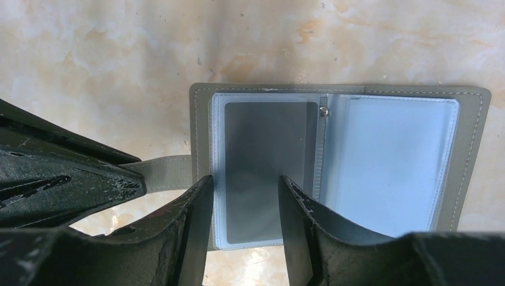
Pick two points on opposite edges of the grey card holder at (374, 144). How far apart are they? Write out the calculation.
True size ≈ 15.9 cm
Edge pixels: (192, 166), (472, 169)
Apparent size = √((472 − 192)² + (169 − 166)²) = 280 px
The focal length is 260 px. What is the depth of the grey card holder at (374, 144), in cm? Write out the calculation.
Distance = focal length × true size ÷ apparent size = 260 × 15.9 ÷ 280 = 14.8 cm
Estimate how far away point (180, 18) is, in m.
0.169
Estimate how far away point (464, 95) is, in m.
0.136
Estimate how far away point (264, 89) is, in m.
0.162
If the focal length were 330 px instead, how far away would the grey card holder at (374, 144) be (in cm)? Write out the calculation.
Distance = focal length × true size ÷ apparent size = 330 × 15.9 ÷ 280 = 18.7 cm
